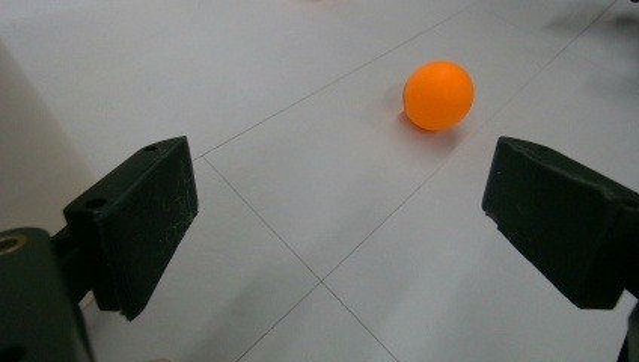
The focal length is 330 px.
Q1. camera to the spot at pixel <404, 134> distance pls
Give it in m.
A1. Its depth is about 0.203 metres.

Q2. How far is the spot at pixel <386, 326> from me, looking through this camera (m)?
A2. It's roughly 0.134 metres from the lens.

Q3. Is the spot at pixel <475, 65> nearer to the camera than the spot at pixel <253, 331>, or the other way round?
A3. The closer one is the spot at pixel <253, 331>.

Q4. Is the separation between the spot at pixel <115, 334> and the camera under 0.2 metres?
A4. yes

